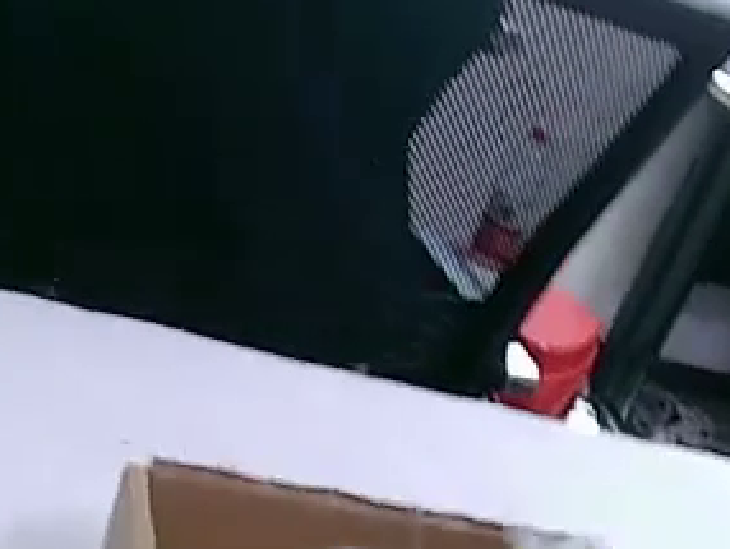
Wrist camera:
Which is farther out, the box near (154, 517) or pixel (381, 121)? pixel (381, 121)
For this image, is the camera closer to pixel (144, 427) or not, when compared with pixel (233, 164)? yes
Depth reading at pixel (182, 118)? around 72.3 centimeters
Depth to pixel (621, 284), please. around 242.1 centimeters
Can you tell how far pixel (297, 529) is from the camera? around 35.3 centimeters
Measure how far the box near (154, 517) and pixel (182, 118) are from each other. around 42.1 centimeters
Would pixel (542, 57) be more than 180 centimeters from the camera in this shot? no
